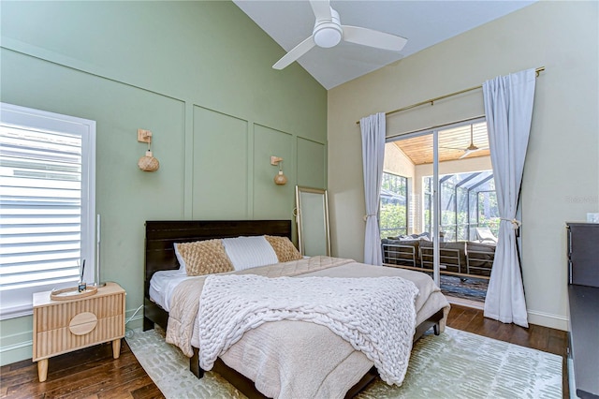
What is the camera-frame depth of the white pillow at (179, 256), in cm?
289.5
